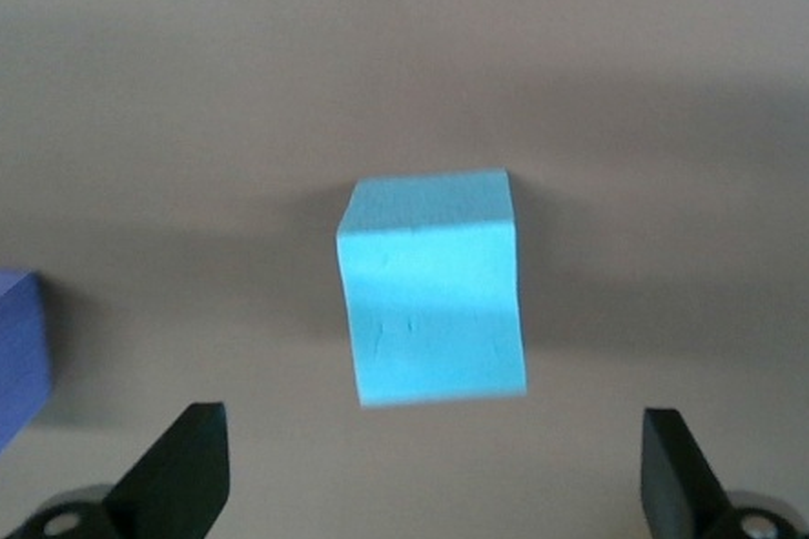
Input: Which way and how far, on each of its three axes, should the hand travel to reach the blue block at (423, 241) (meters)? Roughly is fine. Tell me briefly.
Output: 0.01 metres left, 0.03 metres up and 0.06 metres forward, gripper frame.
